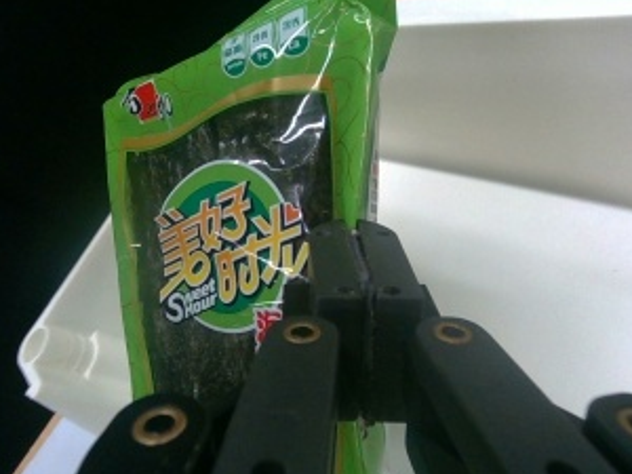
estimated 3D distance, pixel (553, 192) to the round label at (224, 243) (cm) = 13.6
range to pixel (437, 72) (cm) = 17.5
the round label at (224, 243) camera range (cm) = 14.0
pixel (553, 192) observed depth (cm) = 18.9
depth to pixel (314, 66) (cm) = 12.3
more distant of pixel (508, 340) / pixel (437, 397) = pixel (508, 340)
